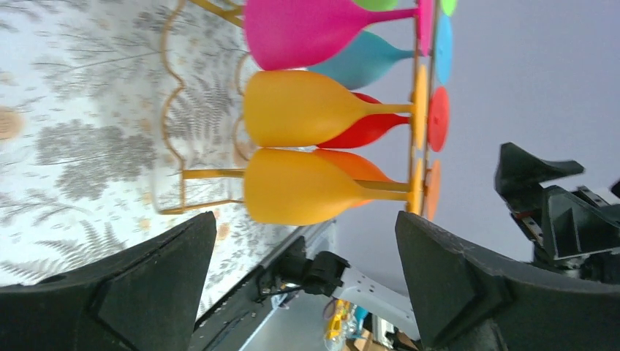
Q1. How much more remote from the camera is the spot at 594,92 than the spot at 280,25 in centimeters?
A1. Close to 33.1 cm.

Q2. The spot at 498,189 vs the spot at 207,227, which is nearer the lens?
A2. The spot at 207,227 is nearer.

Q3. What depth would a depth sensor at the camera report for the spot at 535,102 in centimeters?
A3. 67.4 cm from the camera.

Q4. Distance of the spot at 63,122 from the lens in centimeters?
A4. Roughly 32.5 cm from the viewpoint.

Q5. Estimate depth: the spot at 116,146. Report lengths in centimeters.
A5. Close to 37.6 cm.

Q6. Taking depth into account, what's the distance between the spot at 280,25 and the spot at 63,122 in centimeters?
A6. Approximately 24.7 cm.

